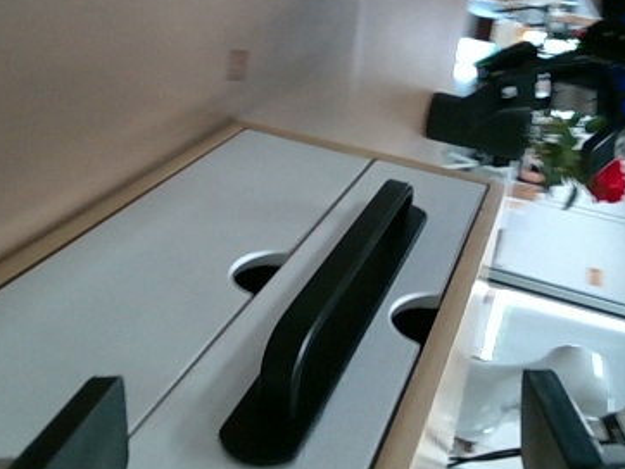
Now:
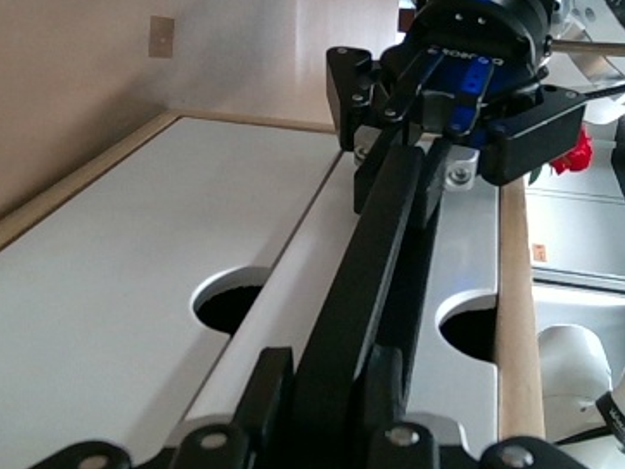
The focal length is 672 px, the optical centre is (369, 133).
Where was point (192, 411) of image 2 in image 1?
[215, 343]
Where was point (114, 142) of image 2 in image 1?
[192, 143]
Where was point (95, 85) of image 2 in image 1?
[183, 100]
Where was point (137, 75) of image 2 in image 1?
[213, 93]
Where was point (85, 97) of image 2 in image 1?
[174, 109]
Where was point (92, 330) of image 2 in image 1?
[162, 280]
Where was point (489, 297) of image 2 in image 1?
[439, 297]
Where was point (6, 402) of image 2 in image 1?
[105, 317]
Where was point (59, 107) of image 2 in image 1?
[155, 116]
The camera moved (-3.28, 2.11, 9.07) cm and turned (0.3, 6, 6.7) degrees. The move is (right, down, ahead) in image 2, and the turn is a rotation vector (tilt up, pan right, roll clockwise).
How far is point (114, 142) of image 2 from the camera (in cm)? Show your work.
Same point in image 1: (192, 143)
Lens distortion: small
With the camera's turn undone = (192, 143) rotated by (-0.3, -6, -6.7) degrees = (117, 172)
Disparity in y = 172 - 142 = 30 px
Pixels from centre = 172 - 133 = 39 px
Depth = (focal length * move down - pixels from centre * move ahead) / disparity = (672 * 2.11 - 39 * 9.07) / 30 = (1417.92 - 353.73) / 30 = 1064.19 / 30 = 35.5 cm
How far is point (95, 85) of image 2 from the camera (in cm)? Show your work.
Same point in image 1: (183, 100)
Lens distortion: small
With the camera's turn undone = (183, 100) rotated by (-0.3, -6, -6.7) degrees = (102, 129)
Disparity in y = 129 - 85 = 44 px
Pixels from centre = 129 - 133 = -4 px
Depth = (focal length * move down - pixels from centre * move ahead) / disparity = (672 * 2.11 - (-4) * 9.07) / 44 = (1417.92 - (-36.28)) / 44 = 1454.2 / 44 = 33.1 cm
